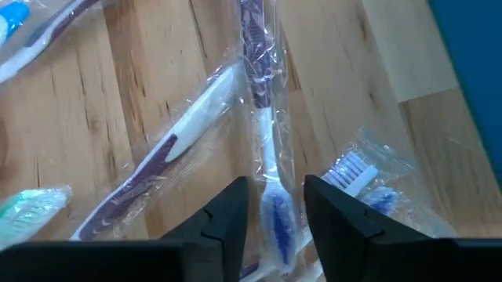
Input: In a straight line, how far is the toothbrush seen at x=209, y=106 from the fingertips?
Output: Close to 4.8 cm.
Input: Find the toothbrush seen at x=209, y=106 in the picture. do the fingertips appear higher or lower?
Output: In the picture, the fingertips appear lower than the toothbrush seen at x=209, y=106.
